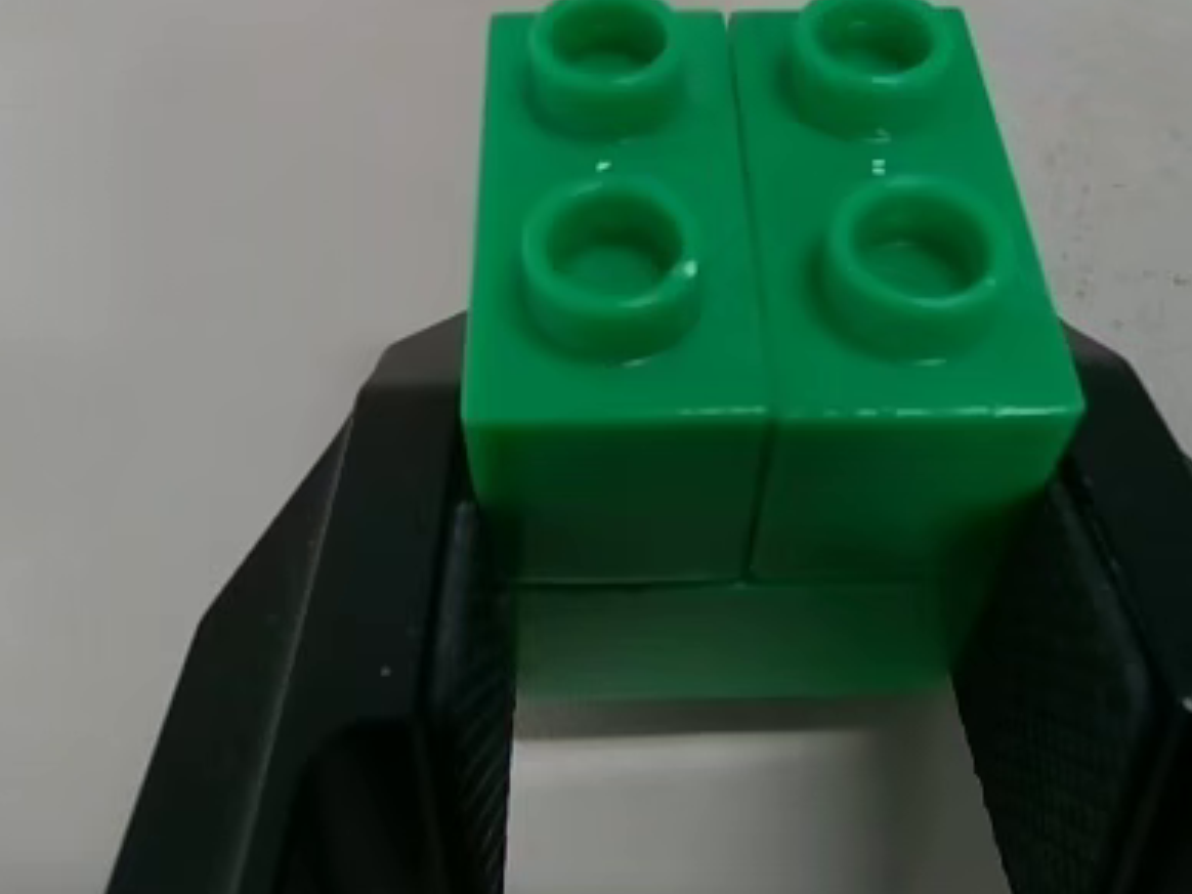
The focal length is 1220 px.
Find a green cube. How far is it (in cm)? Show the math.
Pixel: (612, 324)
Edge pixels: (474, 285), (754, 285)
Size in the image = 754 - 474 = 280 px
Physical size: about 1.6 cm
Distance = focal length * physical size / size in the image = 1220 * 1.6 / 280 = 7.0 cm
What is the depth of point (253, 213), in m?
0.109
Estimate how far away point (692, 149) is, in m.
0.076
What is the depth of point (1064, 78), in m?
0.111
